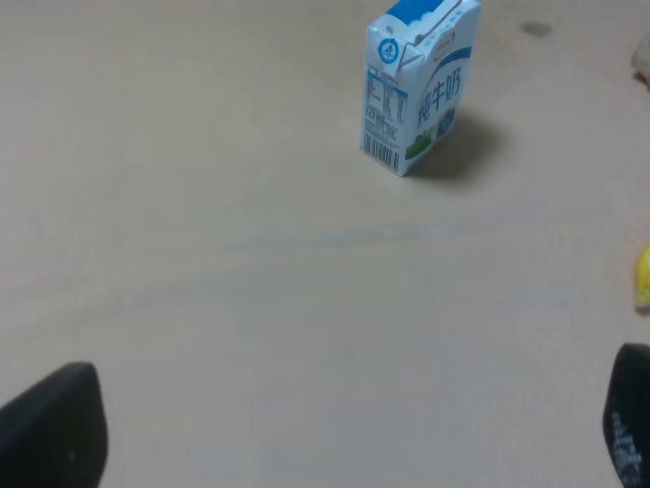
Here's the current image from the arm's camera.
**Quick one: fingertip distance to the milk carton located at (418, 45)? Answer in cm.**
28.0cm

